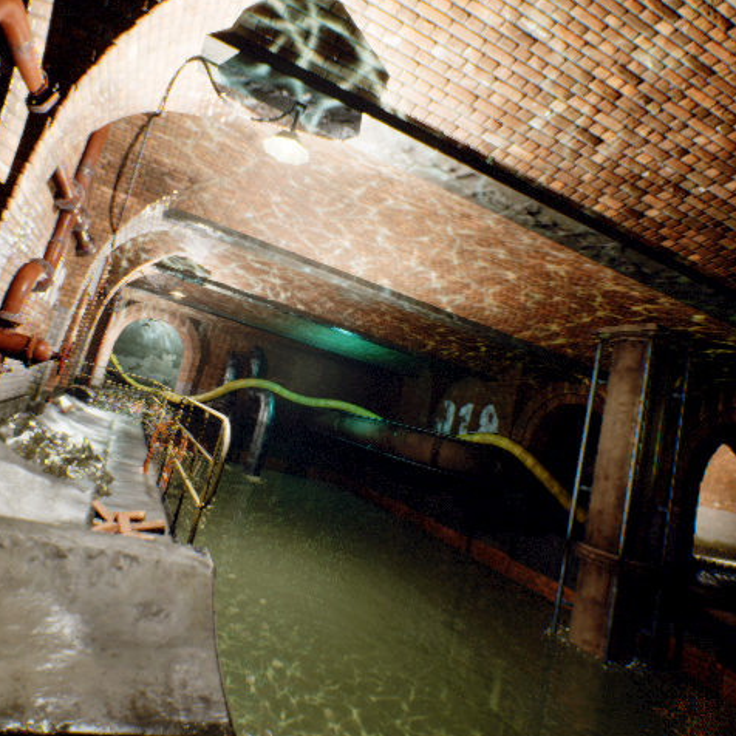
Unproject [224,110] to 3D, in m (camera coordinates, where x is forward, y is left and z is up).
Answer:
(5.18, 1.61, 2.90)

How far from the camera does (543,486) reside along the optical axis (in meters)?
15.9

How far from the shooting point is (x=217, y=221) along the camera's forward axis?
8574 mm

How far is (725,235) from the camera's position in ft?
19.0

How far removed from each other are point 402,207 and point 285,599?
16.4m

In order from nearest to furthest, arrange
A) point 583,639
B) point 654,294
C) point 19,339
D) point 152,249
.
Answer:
point 19,339
point 654,294
point 583,639
point 152,249

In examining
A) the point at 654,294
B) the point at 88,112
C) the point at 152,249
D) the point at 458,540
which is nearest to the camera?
the point at 88,112

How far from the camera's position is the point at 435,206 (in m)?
6.73

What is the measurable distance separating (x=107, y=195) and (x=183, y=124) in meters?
2.14

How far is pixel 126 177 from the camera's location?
7131mm

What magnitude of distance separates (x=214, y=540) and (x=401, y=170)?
19080 millimetres

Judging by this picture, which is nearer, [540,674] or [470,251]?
[470,251]

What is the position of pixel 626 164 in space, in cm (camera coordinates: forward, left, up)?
(490, -246, 198)

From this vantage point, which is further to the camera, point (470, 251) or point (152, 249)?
point (152, 249)

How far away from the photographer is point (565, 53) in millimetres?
3825

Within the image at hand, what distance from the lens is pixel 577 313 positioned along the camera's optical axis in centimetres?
1012

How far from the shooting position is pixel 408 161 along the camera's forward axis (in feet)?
16.5

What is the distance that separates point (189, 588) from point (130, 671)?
76 centimetres

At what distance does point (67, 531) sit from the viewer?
349cm

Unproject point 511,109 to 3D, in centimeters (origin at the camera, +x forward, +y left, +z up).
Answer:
(438, -126, 232)

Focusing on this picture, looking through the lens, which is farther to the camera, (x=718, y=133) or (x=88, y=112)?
(x=718, y=133)

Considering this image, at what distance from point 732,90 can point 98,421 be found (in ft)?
39.4

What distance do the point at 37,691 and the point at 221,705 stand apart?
0.91m
